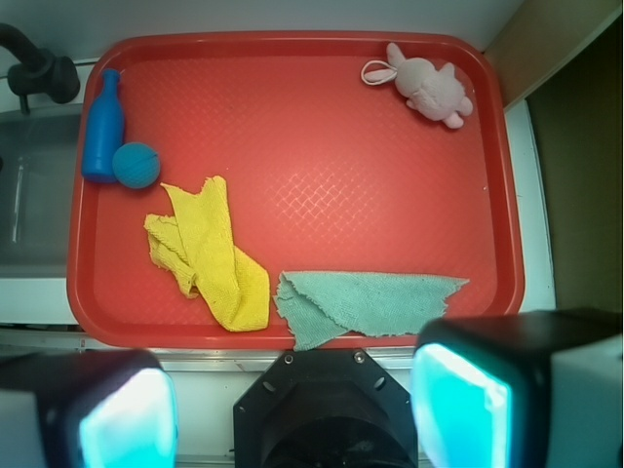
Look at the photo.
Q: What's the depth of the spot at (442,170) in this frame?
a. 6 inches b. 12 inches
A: b. 12 inches
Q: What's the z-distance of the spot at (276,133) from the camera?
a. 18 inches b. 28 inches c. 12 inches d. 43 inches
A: c. 12 inches
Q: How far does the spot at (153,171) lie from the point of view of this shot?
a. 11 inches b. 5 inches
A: a. 11 inches
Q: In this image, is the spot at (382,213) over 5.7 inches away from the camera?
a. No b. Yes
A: b. Yes
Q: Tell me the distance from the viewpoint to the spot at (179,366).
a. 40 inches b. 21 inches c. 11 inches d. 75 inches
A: c. 11 inches
